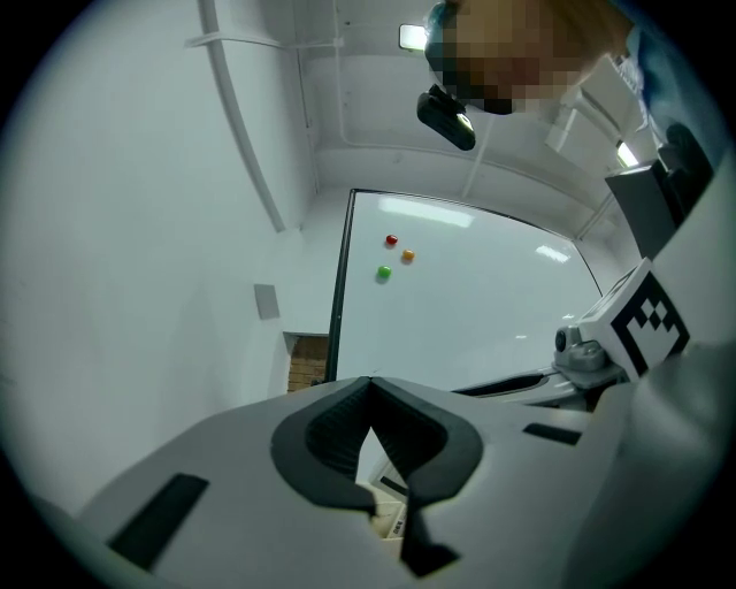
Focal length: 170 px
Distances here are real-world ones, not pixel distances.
Euclidean the spot at pixel <230, 198>–the spot at pixel <267, 184> = 0.287 metres
the spot at pixel <399, 242>–the spot at pixel <460, 191> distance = 1.943 metres
lens-to-spot at pixel <271, 246> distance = 1.070 metres
closer: the spot at pixel <230, 198> or the spot at pixel <267, 184> = The spot at pixel <230, 198>
